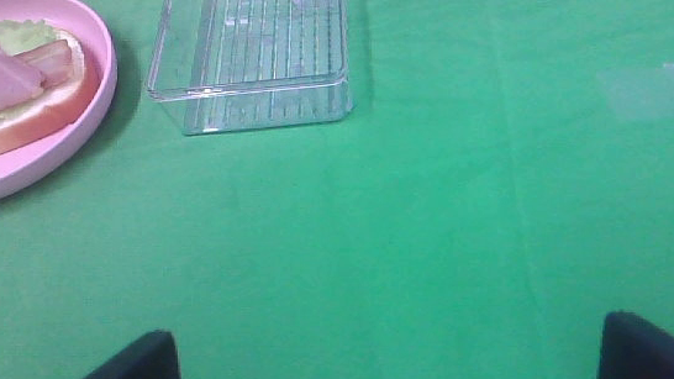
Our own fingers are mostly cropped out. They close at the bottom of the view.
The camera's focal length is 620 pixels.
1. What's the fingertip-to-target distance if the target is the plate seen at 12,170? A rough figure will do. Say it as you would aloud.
Thirty-seven centimetres
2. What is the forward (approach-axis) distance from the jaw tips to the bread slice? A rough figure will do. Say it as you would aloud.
Thirty-three centimetres
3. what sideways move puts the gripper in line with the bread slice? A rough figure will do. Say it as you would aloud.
Twenty-four centimetres to the left
